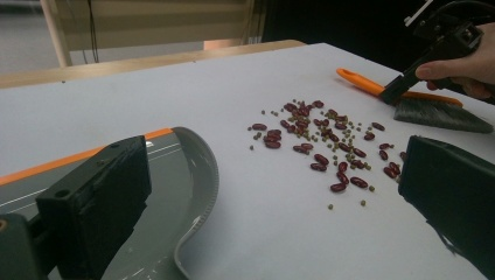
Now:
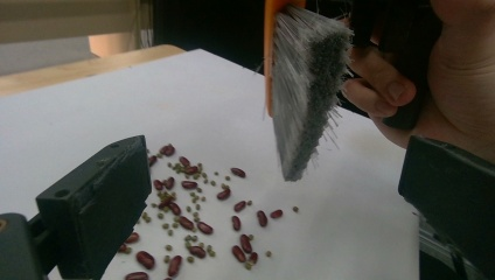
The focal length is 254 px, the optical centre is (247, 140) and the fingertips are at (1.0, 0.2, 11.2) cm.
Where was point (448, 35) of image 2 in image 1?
out of view
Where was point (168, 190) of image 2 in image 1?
[326, 126]
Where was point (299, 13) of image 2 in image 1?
out of view
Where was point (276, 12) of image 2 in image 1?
out of view
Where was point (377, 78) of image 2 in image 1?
out of view
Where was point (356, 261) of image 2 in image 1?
out of view
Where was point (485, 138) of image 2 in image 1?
out of view
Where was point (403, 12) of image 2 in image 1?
out of view
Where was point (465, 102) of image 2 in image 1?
out of view
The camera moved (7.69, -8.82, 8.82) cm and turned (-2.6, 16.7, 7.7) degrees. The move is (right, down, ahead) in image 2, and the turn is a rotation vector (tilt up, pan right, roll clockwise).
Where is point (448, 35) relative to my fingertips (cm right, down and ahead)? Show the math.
Match in image 1: out of view, so can't triangulate
Depth ≈ 13.0 cm
Right of the camera = (x - centre x) · depth / focal length = (448 - 247) · 13.0 / 254 = 10.3 cm
Down from the camera = (y - centre y) · depth / focal length = (35 - 140) · 13.0 / 254 = -5.4 cm
From the fingertips = (right, down, depth) - fingertips = (10.3, -5.4, 13.0) - (1.0, 0.2, 11.2) = (9.3, -5.6, 1.8) cm
Is that point where the fingertips would close? no
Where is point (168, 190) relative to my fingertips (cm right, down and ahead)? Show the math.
Match in image 1: (326, 126)
Lens distortion: small
With the camera's turn undone = (326, 126) rotated by (2.6, -16.7, -7.7) degrees = (247, 110)
Shift in y = 110 - 190 = -80 px
Pixels from centre = 110 - 140 = -30 px
Depth = (focal length · move down - pixels from centre · move ahead) / shift = (254 · (-8.82) - (-30) · 8.82) / (-80) = (-2240.28 - (-264.6)) / (-80) = -1975.68 / (-80) = 24.7 cm
Right of the camera = (x - centre x) · depth / focal length = (168 - 247) · 24.7 / 254 = -7.7 cm
Down from the camera = (y - centre y) · depth / focal length = (190 - 140) · 24.7 / 254 = 4.9 cm
From the fingertips = (right, down, depth) - fingertips = (-7.7, 4.9, 24.7) - (1.0, 0.2, 11.2) = (-8.7, 4.7, 13.5) cm
Is that point where the fingertips would close? no
